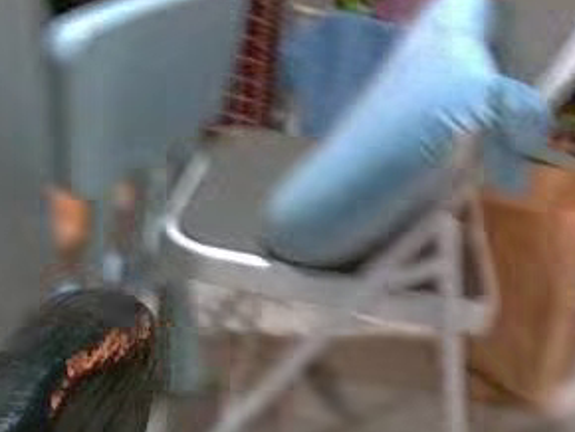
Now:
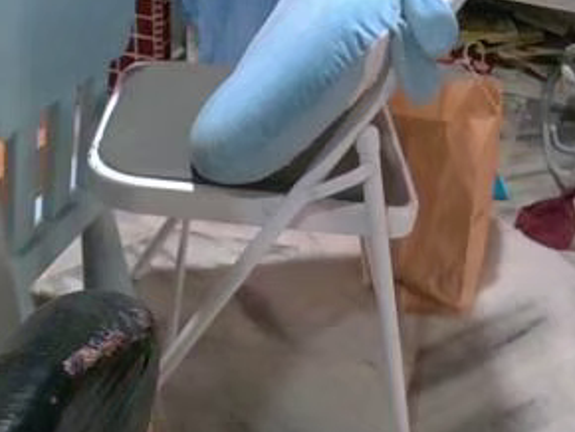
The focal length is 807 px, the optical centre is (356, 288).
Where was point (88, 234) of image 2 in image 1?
[162, 293]
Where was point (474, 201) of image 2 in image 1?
[559, 294]
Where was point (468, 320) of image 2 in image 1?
[545, 418]
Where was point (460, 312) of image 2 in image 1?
[537, 408]
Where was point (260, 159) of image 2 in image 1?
[332, 241]
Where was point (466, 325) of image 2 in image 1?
[542, 424]
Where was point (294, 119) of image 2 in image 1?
[370, 205]
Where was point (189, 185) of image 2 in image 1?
[259, 259]
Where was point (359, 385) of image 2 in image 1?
out of view
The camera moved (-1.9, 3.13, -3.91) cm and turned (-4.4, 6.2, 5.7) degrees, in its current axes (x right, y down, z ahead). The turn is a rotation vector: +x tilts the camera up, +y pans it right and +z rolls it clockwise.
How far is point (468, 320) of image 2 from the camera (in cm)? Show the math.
Match in image 1: (545, 418)
Lens distortion: small
Without the rotation = (545, 418) rotated by (4.4, -6.2, -5.7) degrees = (462, 339)
Shift in y = 339 - 320 = 19 px
Pixels from centre = 339 - 288 = 51 px
Depth = (focal length * move down - pixels from centre * move ahead) / shift = (807 * 3.13 - 51 * (-3.91)) / 19 = (2525.91 - (-199.41)) / 19 = 2725.32 / 19 = 143.4 cm
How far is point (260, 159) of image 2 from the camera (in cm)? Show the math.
Match in image 1: (332, 241)
Lens distortion: small
Without the rotation = (332, 241) rotated by (4.4, -6.2, -5.7) degrees = (236, 185)
Shift in y = 185 - 159 = 26 px
Pixels from centre = 185 - 288 = -103 px
Depth = (focal length * move down - pixels from centre * move ahead) / shift = (807 * 3.13 - (-103) * (-3.91)) / 26 = (2525.91 - 402.73) / 26 = 2123.18 / 26 = 81.7 cm
